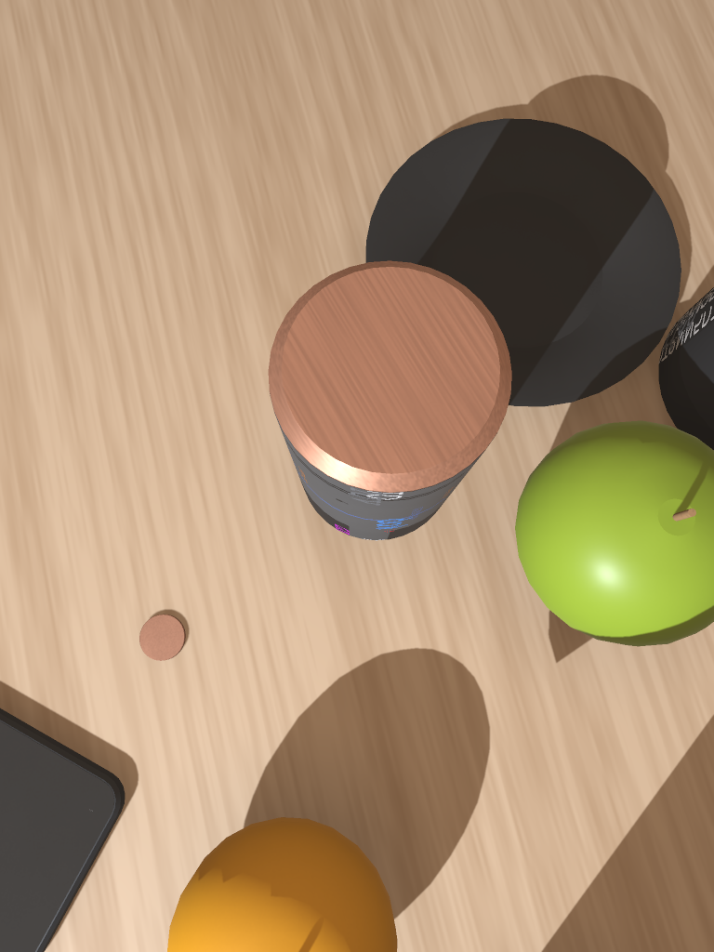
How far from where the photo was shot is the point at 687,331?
28.0cm

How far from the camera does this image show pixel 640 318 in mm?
301

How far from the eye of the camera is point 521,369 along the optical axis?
297mm

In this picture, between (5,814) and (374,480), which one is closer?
(374,480)

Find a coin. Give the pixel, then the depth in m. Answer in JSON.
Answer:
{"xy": [162, 637], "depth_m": 0.282}

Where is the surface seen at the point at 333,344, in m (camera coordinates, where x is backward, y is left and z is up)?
(-0.181, 0.006, 0.035)

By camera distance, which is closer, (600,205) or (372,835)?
(372,835)

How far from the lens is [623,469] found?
0.739ft

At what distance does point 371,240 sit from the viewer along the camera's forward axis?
1.002ft

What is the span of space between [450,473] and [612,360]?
0.156 meters

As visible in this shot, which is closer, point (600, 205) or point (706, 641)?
point (706, 641)

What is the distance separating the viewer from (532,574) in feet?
0.814

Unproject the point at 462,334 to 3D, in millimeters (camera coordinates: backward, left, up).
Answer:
(-182, -28, 38)

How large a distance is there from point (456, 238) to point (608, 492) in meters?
0.154

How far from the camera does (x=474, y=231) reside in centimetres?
31.8

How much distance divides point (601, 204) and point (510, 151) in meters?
0.049

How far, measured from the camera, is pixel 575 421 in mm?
304

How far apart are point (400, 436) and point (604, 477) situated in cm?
8.8
